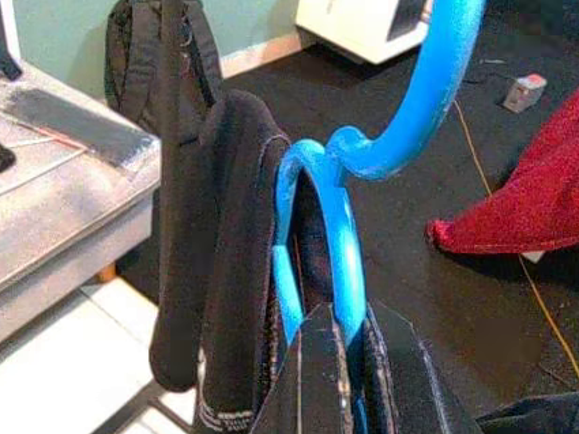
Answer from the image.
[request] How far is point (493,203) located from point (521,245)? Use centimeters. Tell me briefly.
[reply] Straight-line distance, point (493,203) to point (521,245): 11.6 cm.
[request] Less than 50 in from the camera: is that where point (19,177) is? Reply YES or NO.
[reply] YES
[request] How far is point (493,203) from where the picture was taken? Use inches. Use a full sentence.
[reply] The depth of point (493,203) is 49.5 in.
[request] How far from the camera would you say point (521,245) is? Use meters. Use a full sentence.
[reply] Point (521,245) has a depth from the camera of 1.208 m.
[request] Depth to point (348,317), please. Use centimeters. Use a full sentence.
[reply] The distance between the lens and point (348,317) is 8.8 cm.
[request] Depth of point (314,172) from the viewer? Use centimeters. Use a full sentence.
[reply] The range from the camera to point (314,172) is 10.1 cm.
